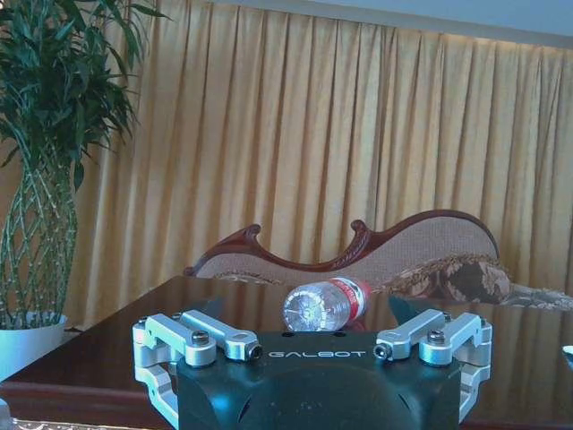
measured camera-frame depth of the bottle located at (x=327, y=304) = 0.39 m
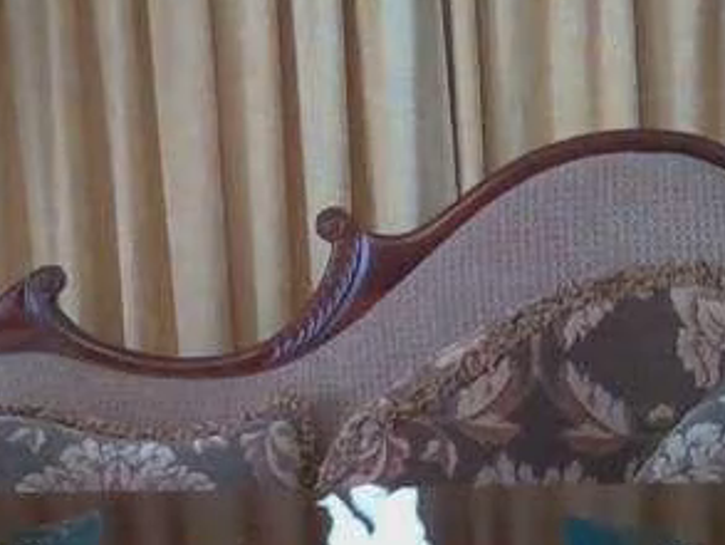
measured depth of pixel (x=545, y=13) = 2.30 m
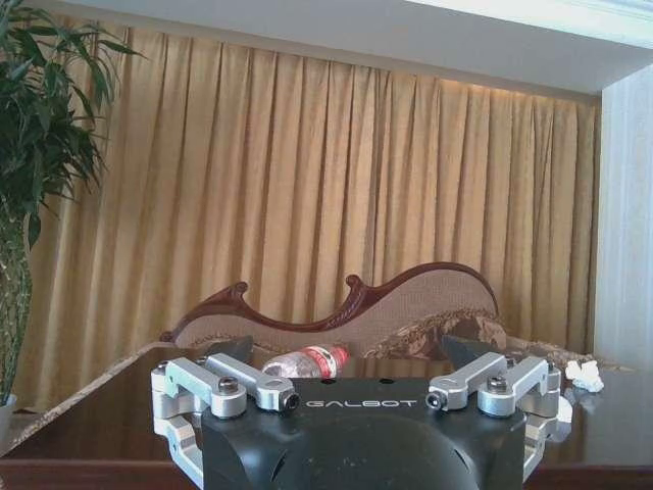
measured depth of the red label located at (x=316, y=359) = 0.54 m
